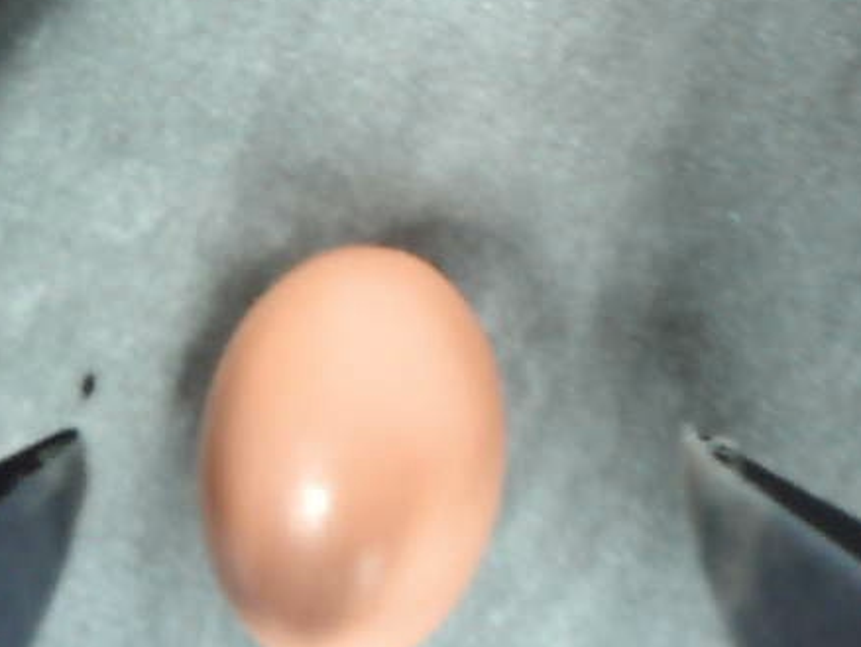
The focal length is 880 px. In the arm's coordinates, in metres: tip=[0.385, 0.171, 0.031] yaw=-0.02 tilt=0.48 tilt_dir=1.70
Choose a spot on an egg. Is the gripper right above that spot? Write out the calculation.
Egg: pixel (352, 459)
Spot straight below the gripper: (400, 453)
Gap right in the picture ≈ -0.005 m
Gap up in the picture ≈ 0.001 m
Picture right, in the arm's axes = (cos(yaw), sin(yaw)) = (cos(-0.02), sin(-0.02)) = (1.000, -0.020)
Picture up, in the arm's axes = (-sin(yaw), cos(yaw)) = (0.020, 1.000)
Move = gap right * picture right + gap up * picture up = -0.005 * (1.000, -0.020) + 0.001 * (0.020, 1.000) = (-0.005, 0.001) m
Target = tip + move = (0.385, 0.171) + (-0.005, 0.001) = (0.380, 0.172) m
Length of the move = sqrt((-0.005)^2 + 0.001^2) = 0.005 m
Lined up (within 0.02 m)? 0.005 < 0.02, so yes
